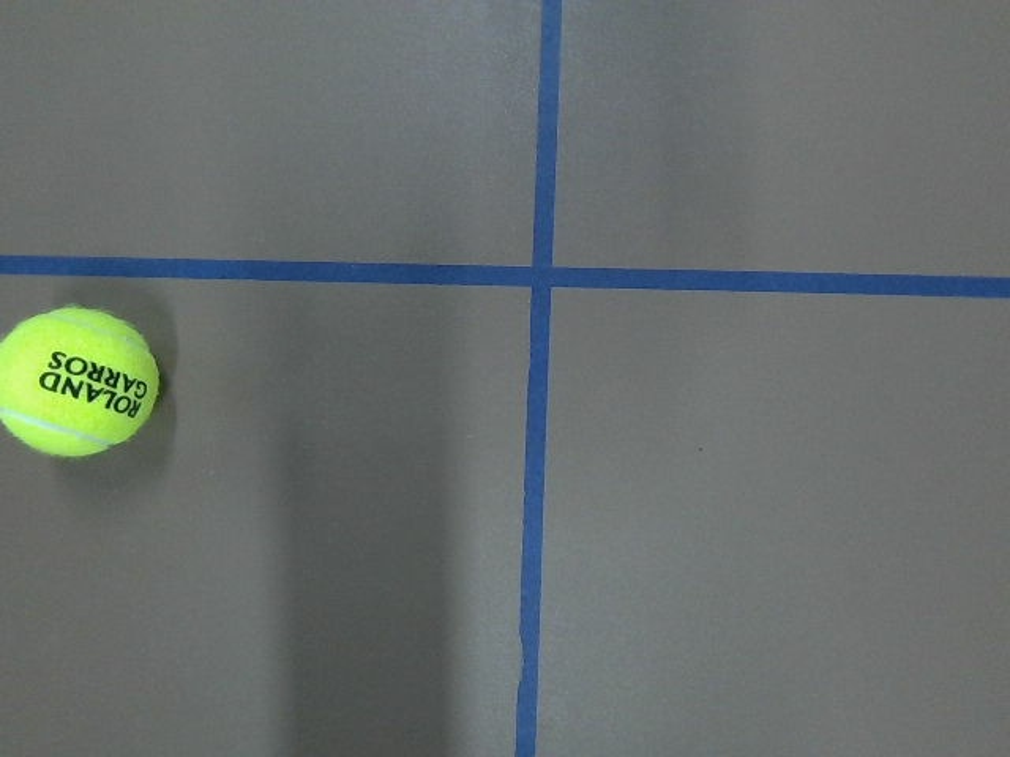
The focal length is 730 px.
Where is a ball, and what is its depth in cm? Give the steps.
Pixel: (79, 371)
Opposite edges: (79, 308), (79, 456)
Size in pixels = 456 - 308 = 148 px
Real size ≈ 6.8 cm
Distance = focal length × real size / size in pixels = 730 × 6.8 / 148 = 33.5 cm
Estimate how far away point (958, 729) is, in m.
0.361
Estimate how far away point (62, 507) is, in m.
0.379
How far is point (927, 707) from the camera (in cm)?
36.2
